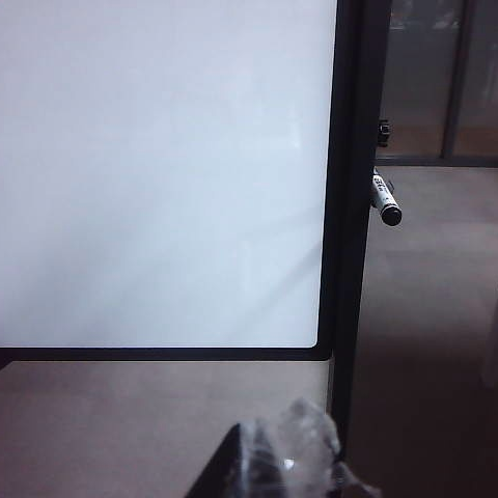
1. Give the straight-line distance between the marker pen at (385, 200) and the tool tip. (Unit: centimeters) Just the number.
31.0
